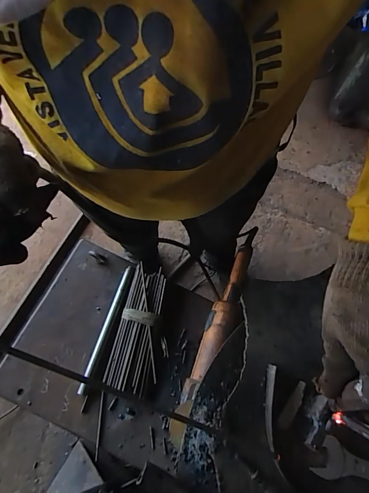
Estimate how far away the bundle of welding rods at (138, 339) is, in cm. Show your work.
Edges: (160, 272), (124, 391)
Physical size ≈ 23.7 cm
Size in the image = √((160 − 124)² + (391 − 272)²) = 124 px
Focal length ≈ 320 px
Distance = focal length × physical size ÷ size in the image = 320 × 23.7 ÷ 124 = 61.2 cm
